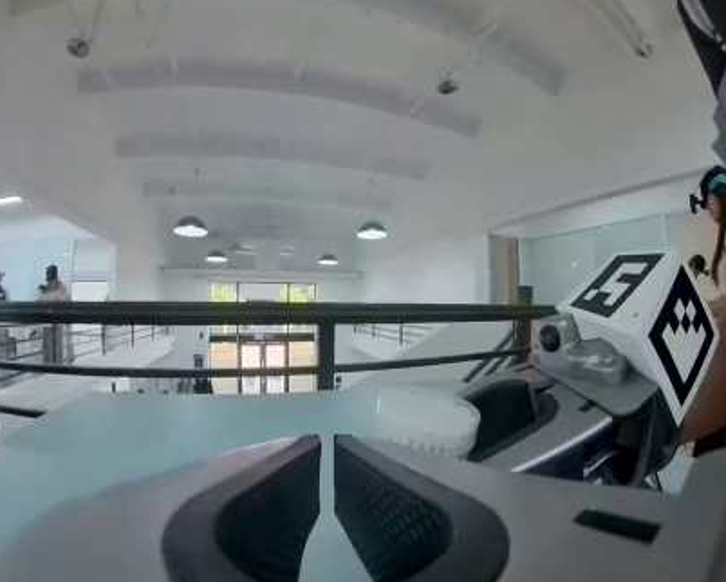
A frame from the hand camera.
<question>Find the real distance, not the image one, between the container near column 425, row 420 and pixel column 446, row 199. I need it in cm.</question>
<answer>Around 553 centimetres.</answer>
